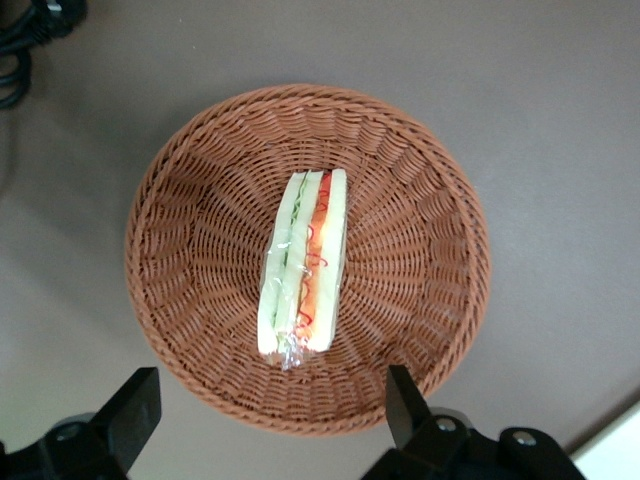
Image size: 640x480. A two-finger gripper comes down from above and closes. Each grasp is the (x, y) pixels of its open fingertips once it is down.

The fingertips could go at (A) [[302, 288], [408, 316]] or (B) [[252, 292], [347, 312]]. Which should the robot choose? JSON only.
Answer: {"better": "B", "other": "finger_hits_object"}

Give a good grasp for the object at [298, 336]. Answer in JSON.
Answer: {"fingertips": [[236, 291], [364, 308]]}

